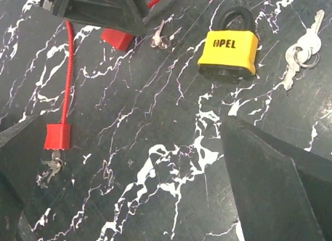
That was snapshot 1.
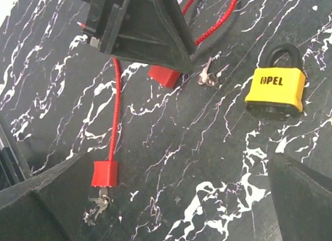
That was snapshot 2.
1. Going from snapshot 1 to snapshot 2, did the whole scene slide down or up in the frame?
down
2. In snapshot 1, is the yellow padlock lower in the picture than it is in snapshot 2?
no
